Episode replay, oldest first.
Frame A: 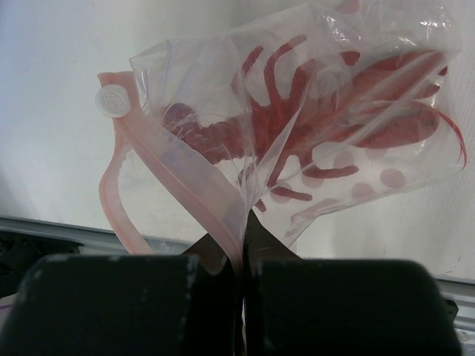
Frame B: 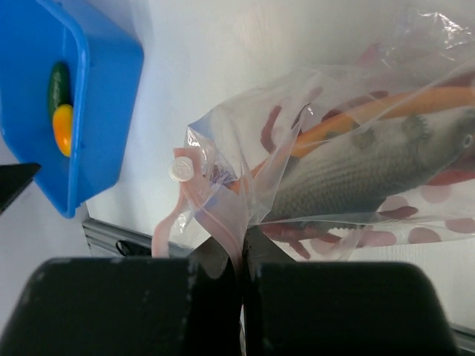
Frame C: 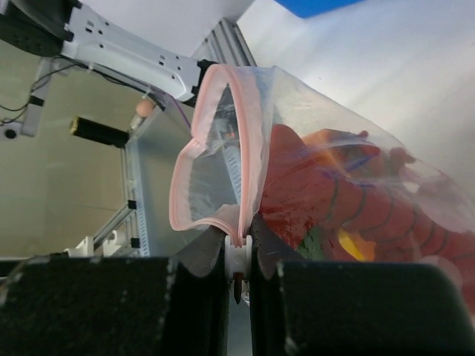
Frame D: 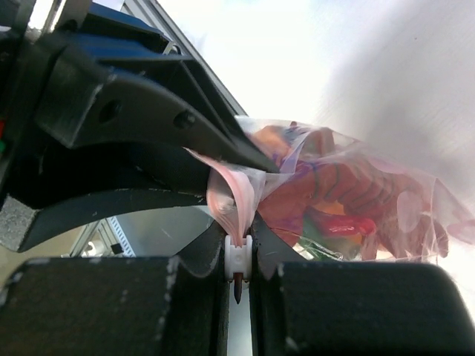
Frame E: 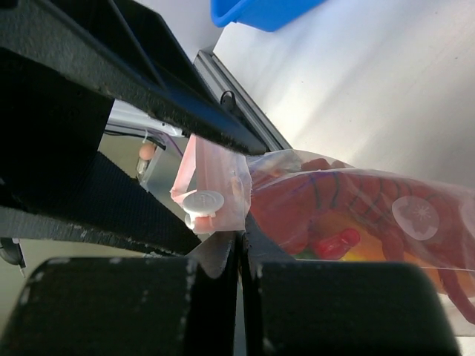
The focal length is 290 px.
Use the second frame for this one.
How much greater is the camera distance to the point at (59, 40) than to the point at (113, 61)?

~17.6 centimetres

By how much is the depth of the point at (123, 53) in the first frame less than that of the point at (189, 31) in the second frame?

7.8 centimetres

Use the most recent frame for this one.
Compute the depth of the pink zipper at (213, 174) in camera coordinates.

~12.8 centimetres

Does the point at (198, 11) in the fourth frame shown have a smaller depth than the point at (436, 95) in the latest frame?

No

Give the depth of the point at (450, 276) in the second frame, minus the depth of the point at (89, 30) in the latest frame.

22.3 centimetres

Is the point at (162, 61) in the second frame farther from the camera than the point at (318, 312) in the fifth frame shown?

Yes

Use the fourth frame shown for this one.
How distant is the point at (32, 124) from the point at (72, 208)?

~3.0 centimetres

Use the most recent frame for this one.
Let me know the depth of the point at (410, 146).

~37.5 centimetres

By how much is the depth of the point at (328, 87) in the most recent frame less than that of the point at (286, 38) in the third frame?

10.4 centimetres

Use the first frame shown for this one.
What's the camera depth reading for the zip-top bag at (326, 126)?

~31.6 centimetres

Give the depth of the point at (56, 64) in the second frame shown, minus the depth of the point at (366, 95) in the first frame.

31.0 centimetres

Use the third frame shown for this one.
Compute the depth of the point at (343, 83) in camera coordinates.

~46.4 centimetres

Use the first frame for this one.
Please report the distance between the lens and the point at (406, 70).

~29.3 centimetres

